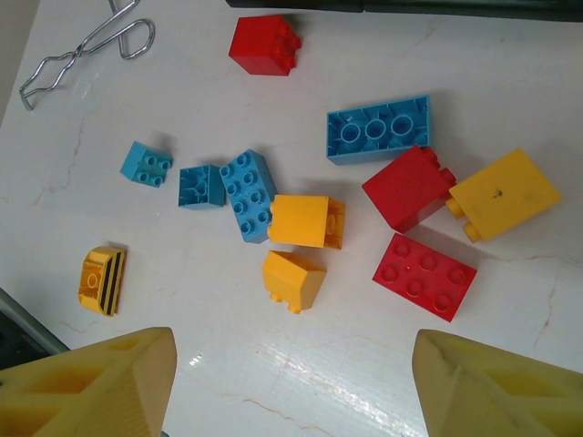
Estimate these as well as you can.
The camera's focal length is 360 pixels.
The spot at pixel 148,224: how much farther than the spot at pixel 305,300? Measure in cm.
about 10.2cm
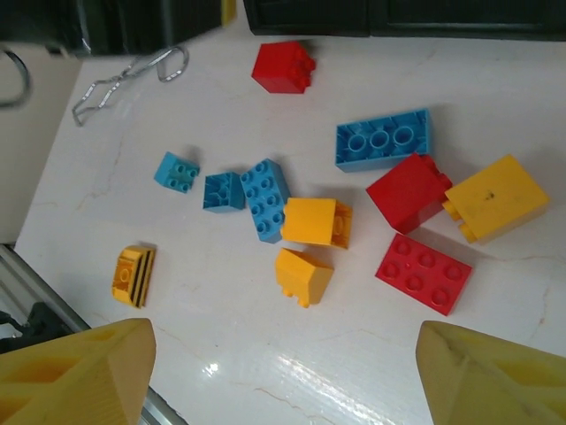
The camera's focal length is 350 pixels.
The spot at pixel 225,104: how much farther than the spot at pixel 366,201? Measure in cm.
about 10.5cm
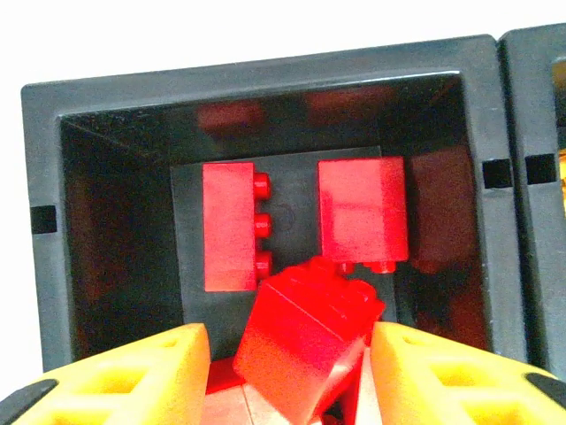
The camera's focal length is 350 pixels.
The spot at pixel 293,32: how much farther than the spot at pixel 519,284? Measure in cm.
about 8.1cm
